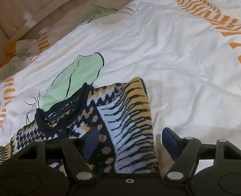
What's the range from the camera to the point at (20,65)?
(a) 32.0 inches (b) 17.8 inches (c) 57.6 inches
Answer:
(a) 32.0 inches
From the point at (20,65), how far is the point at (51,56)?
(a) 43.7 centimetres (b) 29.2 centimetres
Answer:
(a) 43.7 centimetres
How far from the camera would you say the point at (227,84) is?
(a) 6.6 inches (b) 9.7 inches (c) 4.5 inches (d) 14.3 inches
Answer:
(a) 6.6 inches
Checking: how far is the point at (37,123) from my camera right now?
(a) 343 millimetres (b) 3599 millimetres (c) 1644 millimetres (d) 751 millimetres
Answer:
(a) 343 millimetres
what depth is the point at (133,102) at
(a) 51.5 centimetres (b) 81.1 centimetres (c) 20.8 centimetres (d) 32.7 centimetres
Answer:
(c) 20.8 centimetres
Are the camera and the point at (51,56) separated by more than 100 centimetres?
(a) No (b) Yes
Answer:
(a) No
